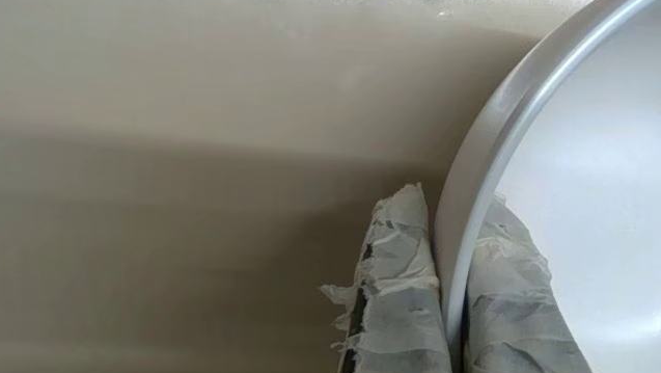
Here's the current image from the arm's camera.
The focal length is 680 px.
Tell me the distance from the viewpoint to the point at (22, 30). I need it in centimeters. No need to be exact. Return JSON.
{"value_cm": 16}
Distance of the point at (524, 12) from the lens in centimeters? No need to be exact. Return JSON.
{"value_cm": 17}
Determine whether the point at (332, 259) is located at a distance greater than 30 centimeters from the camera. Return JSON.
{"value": false}
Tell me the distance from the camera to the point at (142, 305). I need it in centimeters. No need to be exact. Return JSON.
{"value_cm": 17}
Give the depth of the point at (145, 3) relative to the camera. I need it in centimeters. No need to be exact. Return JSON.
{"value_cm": 16}
